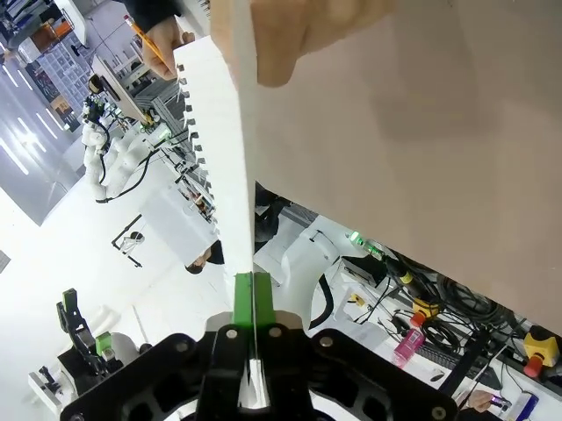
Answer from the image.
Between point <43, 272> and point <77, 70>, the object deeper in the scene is point <77, 70>.
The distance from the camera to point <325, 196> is 0.56 m.
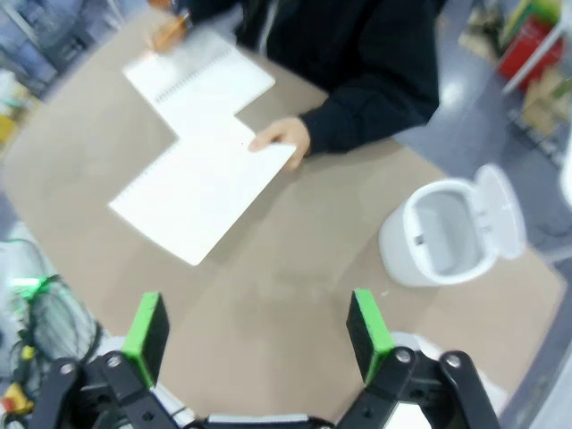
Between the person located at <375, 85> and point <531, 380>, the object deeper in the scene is point <531, 380>.
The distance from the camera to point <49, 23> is 1.26 m.
